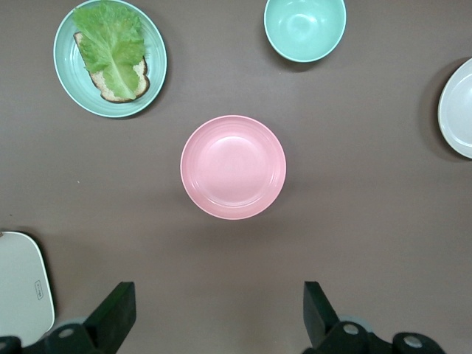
How far ahead of the fingertips, in the direction they point, is the pink plate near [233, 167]?
Approximately 40.1 centimetres.
To aim at the pink plate, where should the TCP go, across and up or down?
Right: 0.0 centimetres and up: 5.2 centimetres.
